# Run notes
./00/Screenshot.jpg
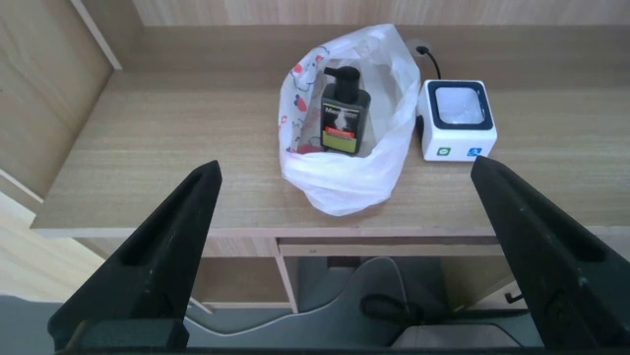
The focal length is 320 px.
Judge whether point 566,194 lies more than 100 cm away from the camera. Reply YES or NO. NO
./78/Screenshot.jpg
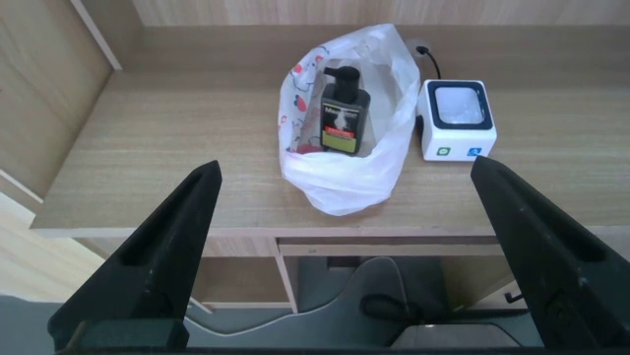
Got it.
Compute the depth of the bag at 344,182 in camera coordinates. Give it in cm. Around 38.2 cm.
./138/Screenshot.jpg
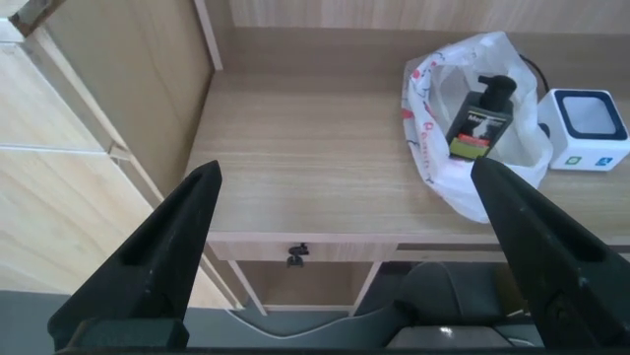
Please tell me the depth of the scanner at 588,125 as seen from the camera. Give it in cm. Around 45.4 cm.
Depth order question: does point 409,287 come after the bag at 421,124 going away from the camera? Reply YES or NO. YES
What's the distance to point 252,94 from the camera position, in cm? 55.2 cm from the camera.
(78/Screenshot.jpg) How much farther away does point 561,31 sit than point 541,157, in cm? About 17.9 cm.
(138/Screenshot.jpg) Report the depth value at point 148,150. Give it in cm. 40.4 cm, roughly.
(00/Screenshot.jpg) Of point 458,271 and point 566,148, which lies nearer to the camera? Closer: point 566,148
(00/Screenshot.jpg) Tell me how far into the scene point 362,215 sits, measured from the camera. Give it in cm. Around 42.9 cm.
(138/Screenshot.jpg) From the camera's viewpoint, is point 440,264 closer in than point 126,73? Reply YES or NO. NO
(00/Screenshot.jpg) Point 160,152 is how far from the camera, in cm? 48.5 cm from the camera.
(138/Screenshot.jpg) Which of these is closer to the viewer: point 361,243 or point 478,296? Point 361,243 is closer to the camera.
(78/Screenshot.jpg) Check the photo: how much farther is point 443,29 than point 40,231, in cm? Point 443,29 is 23.8 cm farther back.
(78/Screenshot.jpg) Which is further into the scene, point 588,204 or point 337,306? Point 337,306 lies farther out.
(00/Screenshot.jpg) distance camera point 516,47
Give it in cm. The depth is 63.8 cm.
